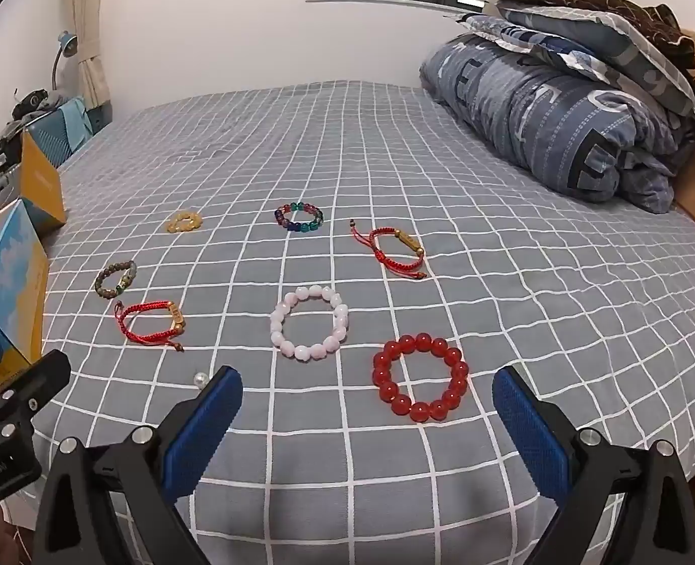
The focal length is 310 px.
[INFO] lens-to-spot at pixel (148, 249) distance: 13.0 in
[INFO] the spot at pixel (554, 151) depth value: 17.0 in
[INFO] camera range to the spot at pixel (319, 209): 15.6 in
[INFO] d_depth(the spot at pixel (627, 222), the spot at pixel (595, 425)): 8.8 in
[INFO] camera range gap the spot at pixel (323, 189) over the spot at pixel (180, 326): 8.3 in
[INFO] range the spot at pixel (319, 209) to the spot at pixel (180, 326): 9.2 in
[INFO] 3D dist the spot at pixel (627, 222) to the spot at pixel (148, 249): 29.6 in
